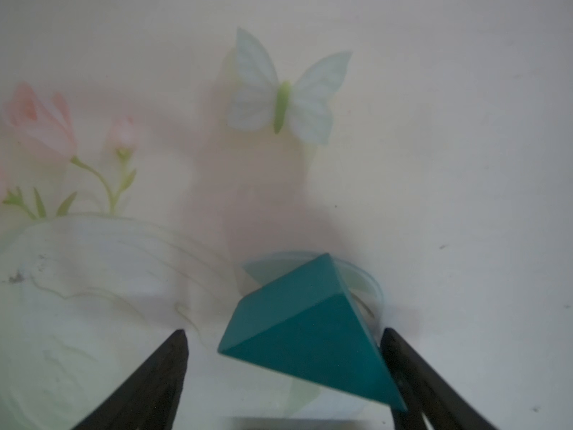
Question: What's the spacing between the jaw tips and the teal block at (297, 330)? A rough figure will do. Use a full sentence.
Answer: The straight-line distance between the gripper tips and the teal block at (297, 330) is 3 centimeters.

